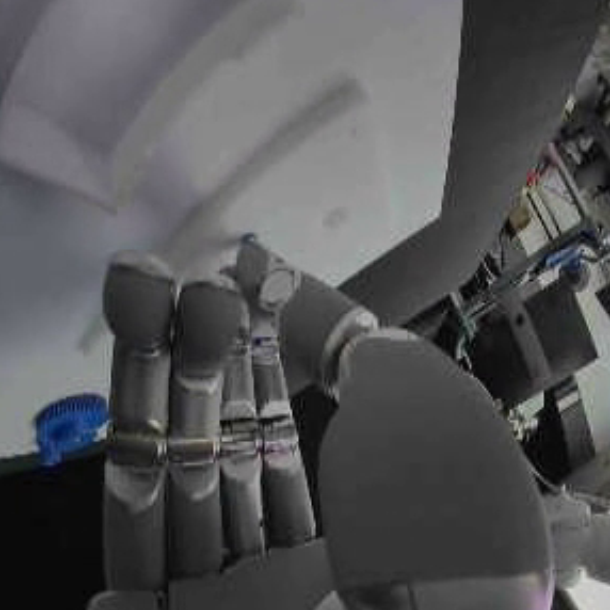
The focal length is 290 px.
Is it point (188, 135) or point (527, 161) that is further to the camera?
point (527, 161)

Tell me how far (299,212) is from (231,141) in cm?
5.0

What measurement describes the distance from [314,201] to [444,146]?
0.086m

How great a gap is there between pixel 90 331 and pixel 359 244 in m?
0.178

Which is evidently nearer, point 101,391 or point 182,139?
point 182,139

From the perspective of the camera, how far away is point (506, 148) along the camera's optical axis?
0.615 feet

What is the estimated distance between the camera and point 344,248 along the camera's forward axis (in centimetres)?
20.1

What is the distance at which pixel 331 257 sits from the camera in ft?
0.661

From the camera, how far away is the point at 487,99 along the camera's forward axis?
0.137m

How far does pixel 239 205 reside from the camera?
0.392ft

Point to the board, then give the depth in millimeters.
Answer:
[133,122], 74 millimeters

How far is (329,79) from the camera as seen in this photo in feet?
0.313

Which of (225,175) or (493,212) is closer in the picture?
(225,175)

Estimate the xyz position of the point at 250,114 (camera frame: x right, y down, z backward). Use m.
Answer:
(-0.019, -0.054, -0.094)

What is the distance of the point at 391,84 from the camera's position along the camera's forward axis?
10.6cm

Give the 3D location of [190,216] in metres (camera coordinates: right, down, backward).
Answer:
(-0.048, -0.032, -0.117)

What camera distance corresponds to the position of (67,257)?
92 millimetres

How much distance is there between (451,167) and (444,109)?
0.213 ft
